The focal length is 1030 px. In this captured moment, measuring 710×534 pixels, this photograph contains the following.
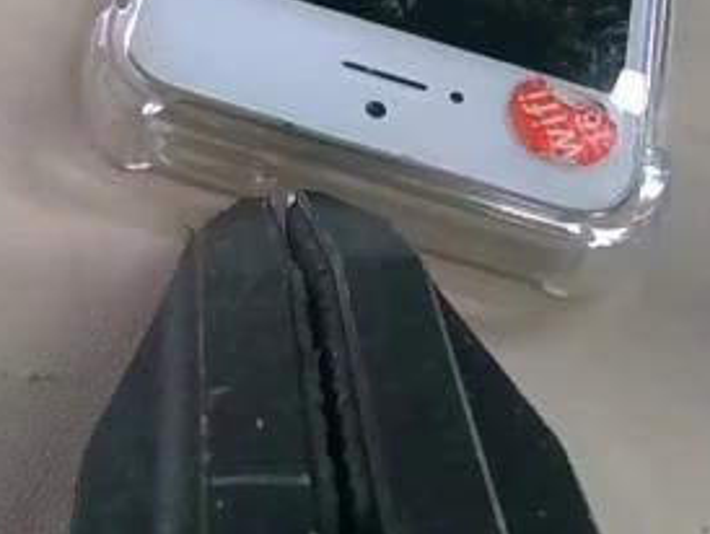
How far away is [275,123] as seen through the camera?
0.325ft

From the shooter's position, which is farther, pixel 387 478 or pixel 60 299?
pixel 60 299

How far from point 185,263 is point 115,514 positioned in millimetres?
27

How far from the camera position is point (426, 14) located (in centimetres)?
10.9

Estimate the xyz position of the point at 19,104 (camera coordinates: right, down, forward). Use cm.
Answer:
(-3.6, -1.7, 10.5)

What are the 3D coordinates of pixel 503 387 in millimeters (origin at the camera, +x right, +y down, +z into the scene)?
(9, 8, 70)

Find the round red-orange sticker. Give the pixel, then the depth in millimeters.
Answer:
(558, 115), 107 millimeters

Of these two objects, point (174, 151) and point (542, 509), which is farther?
point (174, 151)

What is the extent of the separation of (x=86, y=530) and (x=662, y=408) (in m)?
0.07

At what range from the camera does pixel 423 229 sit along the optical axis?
0.351 ft

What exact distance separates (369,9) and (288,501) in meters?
0.06

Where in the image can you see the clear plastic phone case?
(146, 115)

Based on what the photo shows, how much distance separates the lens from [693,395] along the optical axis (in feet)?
0.36

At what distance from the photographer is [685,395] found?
11.1cm

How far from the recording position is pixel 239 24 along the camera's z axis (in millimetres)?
102

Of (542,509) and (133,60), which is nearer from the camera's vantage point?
(542,509)

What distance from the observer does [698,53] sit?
130 millimetres

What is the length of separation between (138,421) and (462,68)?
0.187ft

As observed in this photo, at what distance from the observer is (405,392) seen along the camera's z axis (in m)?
0.07
